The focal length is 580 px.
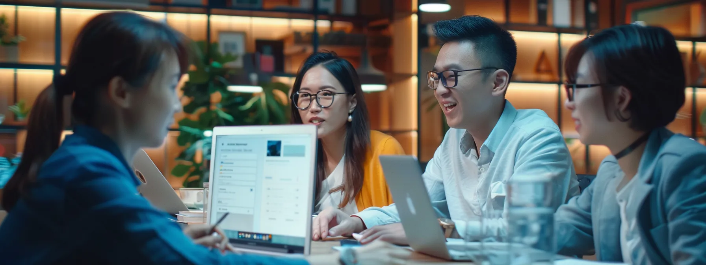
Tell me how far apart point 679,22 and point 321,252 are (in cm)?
531

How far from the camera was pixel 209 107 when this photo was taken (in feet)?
15.7

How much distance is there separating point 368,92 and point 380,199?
3.32 m

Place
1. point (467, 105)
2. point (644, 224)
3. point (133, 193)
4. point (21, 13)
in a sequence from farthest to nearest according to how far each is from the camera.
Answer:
point (21, 13) → point (467, 105) → point (644, 224) → point (133, 193)

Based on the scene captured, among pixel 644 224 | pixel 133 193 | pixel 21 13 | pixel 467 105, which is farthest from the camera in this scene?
pixel 21 13

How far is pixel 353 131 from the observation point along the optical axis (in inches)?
95.0

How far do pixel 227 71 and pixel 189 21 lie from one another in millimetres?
778

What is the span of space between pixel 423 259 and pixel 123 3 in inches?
150

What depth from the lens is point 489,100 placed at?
2.05 m

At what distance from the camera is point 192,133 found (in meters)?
4.66

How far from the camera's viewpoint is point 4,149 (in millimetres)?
4781

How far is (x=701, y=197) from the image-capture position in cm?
111

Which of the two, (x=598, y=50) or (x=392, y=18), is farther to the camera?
(x=392, y=18)

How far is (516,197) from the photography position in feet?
3.64

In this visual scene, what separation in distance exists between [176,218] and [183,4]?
333 centimetres

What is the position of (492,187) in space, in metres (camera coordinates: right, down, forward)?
(0.45, 0.17, 1.87)

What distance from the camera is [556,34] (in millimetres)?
5676

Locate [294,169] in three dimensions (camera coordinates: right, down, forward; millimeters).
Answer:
(-134, 84, 1340)

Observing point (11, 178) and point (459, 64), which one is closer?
point (11, 178)

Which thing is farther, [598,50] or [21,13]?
[21,13]

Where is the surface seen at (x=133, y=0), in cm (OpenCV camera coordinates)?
(-158, -95, 422)

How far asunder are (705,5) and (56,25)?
18.6 ft

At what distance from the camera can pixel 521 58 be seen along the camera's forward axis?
5.70 meters
